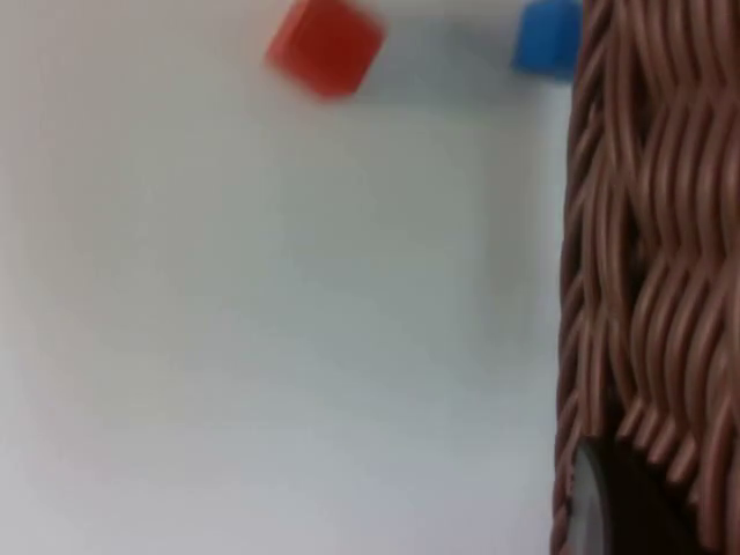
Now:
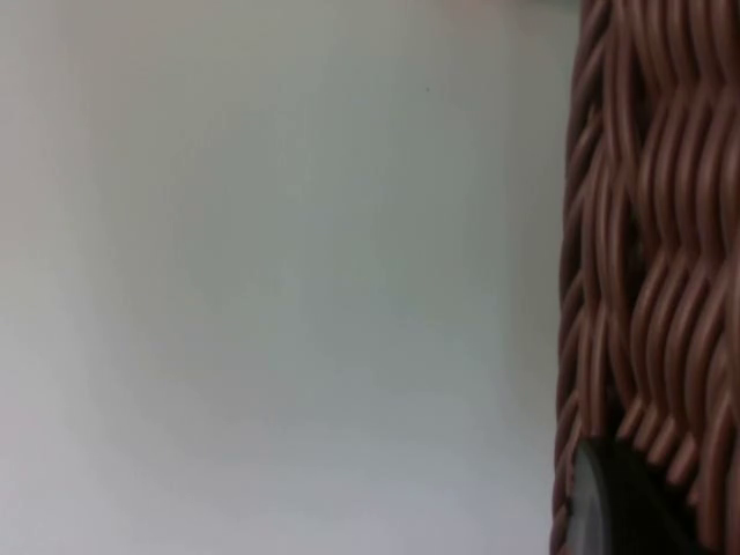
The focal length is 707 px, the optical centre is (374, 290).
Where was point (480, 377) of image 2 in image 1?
[352, 459]
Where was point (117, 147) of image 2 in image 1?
out of view
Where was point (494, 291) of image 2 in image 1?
[360, 375]
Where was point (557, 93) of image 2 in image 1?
[411, 174]
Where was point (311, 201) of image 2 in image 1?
[159, 313]
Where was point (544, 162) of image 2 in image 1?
[402, 243]
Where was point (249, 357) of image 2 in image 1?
[105, 477]
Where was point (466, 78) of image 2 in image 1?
[315, 170]
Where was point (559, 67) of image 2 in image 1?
[410, 149]
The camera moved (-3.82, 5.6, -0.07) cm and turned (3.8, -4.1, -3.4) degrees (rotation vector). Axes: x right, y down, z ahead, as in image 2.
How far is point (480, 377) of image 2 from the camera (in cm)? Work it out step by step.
Match in image 1: (352, 459)
Lens distortion: small
Without the rotation = (352, 459) rotated by (-3.8, 4.1, 3.4) degrees = (391, 509)
Disparity in y = 509 - 377 = 132 px
Pixels from centre = 509 - 290 = 219 px
Depth = (focal length × move down - pixels from centre × move ahead) / disparity = (707 × 5.6 - 219 × (-0.07)) / 132 = (3959.2 - (-15.33)) / 132 = 3974.53 / 132 = 30.1 cm
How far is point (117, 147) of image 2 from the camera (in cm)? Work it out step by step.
Match in image 1: out of view, so can't triangulate
Depth by eye ≈ 24.7 cm
